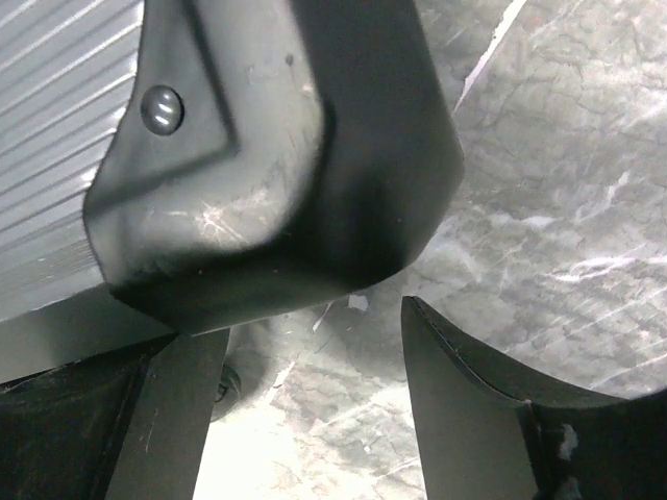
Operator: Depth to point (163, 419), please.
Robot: roughly 0.093 meters
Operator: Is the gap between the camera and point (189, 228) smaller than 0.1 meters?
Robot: yes
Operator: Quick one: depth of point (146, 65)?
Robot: roughly 0.065 meters
